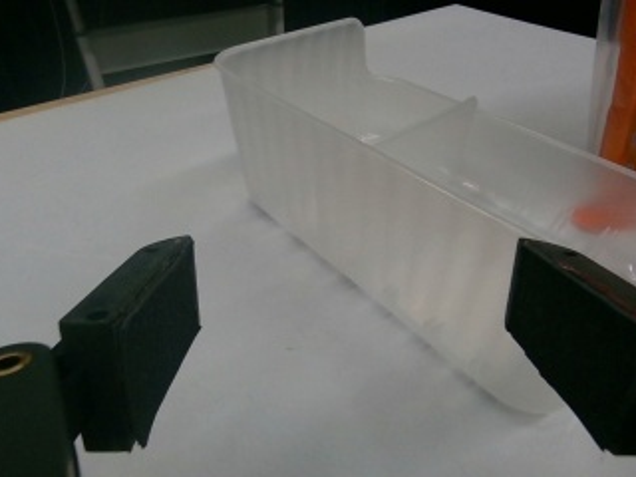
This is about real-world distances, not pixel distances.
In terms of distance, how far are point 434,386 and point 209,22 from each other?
182.0cm

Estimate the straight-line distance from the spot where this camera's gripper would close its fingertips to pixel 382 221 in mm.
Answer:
76

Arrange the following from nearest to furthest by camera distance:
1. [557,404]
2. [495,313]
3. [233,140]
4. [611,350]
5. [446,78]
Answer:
[611,350]
[495,313]
[557,404]
[233,140]
[446,78]

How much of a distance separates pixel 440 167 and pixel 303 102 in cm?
10.2

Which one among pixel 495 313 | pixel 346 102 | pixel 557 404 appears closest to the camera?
pixel 495 313

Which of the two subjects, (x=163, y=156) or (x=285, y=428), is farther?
(x=163, y=156)

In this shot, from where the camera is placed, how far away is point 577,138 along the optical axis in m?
0.361

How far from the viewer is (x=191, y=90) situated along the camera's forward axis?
423 millimetres

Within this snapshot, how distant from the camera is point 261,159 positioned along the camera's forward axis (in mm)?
245

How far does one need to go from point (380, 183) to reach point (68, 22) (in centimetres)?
165.7

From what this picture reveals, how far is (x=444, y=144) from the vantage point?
272mm

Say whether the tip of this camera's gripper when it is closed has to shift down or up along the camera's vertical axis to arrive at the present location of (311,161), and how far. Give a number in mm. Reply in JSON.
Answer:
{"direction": "up", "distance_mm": 44}

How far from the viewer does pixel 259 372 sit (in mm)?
198

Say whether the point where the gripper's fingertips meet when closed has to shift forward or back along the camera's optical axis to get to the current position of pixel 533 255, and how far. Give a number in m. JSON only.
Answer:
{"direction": "back", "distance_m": 0.021}

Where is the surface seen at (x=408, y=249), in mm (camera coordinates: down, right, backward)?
(5, 38, -181)

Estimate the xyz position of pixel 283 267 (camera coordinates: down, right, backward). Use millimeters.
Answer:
(16, -20, -248)

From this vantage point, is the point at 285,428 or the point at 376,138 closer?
the point at 285,428

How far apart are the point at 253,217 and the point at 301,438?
0.145 meters

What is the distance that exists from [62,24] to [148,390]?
172.1cm

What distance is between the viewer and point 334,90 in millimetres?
304

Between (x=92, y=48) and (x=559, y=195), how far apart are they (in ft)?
5.460

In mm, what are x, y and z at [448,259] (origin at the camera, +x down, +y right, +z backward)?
(8, 50, -166)

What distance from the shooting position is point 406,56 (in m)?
0.497

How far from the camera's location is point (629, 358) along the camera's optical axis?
0.219 ft

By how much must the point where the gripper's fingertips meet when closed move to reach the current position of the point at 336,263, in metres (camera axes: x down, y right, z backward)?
(0.006, 0.002, -0.123)

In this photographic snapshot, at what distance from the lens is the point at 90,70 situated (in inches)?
58.01

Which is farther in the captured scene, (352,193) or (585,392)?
(352,193)
